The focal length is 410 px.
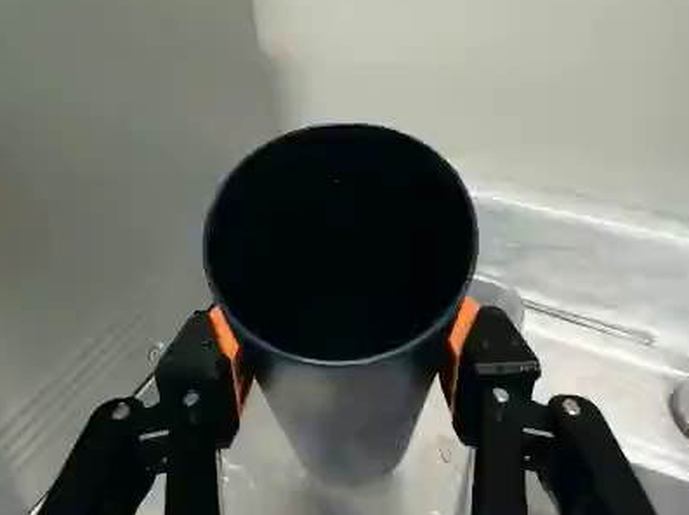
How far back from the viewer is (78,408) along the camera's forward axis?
252 mm

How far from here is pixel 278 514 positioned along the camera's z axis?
268 mm

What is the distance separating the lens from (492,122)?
1.112ft

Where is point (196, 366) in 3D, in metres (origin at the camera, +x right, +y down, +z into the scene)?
(-0.044, 0.032, 0.127)

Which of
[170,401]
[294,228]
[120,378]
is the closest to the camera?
[170,401]

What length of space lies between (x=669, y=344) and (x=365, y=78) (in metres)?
0.343

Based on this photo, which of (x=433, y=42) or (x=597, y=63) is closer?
(x=597, y=63)

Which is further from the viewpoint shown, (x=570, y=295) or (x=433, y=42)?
(x=570, y=295)

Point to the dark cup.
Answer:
(356, 418)

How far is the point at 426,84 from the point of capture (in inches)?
13.37

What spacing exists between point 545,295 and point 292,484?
0.266m

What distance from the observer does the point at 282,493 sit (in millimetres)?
277

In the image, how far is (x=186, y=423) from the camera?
119mm

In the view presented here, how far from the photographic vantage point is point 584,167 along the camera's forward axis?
0.332m

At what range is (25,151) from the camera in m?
0.177

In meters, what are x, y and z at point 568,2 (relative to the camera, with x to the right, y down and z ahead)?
(0.152, -0.173, 0.265)

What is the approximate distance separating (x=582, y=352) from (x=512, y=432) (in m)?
0.278

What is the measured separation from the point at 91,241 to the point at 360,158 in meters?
0.166
